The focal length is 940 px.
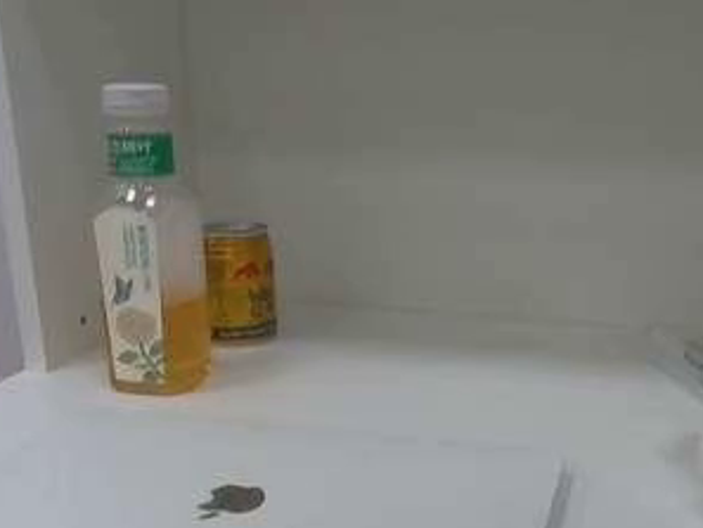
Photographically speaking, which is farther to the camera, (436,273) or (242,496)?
(436,273)

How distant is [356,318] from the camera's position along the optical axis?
82.8 cm

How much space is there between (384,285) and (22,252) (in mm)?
306

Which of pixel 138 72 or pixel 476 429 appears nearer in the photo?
pixel 476 429

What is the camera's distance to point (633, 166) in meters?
0.76

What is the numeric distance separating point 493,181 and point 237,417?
12.71 inches

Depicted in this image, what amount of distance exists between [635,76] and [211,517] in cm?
49.9

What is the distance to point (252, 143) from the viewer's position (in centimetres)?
87.2

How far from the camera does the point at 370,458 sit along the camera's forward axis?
50.8 centimetres

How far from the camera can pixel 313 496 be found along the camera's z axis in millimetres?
466

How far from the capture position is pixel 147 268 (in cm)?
63.0

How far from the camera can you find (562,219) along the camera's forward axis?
0.79m

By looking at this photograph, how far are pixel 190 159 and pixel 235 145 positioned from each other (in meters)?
0.04

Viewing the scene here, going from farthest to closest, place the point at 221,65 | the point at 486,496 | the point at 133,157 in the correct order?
the point at 221,65 → the point at 133,157 → the point at 486,496

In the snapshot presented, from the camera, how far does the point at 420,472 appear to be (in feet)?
1.60

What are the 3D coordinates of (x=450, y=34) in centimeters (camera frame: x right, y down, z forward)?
(8.4, -18.8, 79.1)

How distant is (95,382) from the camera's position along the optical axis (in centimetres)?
68.6

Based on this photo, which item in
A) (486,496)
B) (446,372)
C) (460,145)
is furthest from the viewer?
(460,145)

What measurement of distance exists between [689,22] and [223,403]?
0.46m

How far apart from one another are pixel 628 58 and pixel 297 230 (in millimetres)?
330

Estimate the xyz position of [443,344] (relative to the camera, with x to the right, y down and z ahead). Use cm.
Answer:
(7.5, 6.5, 75.2)

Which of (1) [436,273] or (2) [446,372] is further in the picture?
(1) [436,273]

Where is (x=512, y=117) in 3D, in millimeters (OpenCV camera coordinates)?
(136, -122, 787)
